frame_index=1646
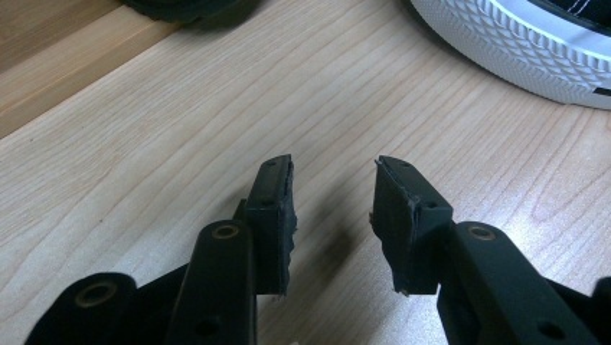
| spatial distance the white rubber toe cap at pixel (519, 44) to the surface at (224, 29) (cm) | 13.3 |
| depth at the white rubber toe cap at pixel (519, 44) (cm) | 12.3 |
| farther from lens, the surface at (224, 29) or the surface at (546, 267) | surface at (224, 29) |
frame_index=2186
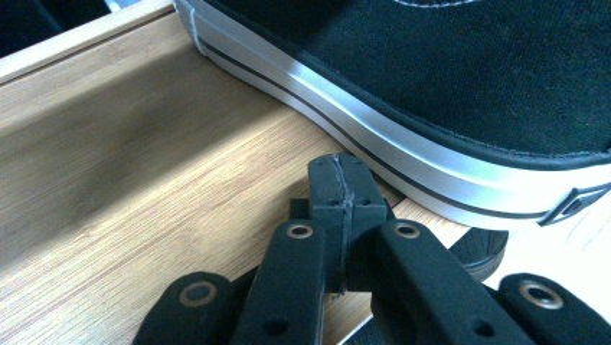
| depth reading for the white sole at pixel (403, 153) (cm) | 10.7 |
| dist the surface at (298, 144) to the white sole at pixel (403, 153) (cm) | 4.4 |
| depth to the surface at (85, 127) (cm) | 14.6 |
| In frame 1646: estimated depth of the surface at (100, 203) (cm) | 12.7 |
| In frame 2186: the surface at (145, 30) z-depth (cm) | 18.5 |
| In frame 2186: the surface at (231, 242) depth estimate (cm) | 10.9 |
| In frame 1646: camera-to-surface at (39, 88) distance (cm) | 13.5 |
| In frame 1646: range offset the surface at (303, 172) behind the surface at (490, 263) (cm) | 7.0 |
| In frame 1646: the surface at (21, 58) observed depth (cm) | 14.6 |
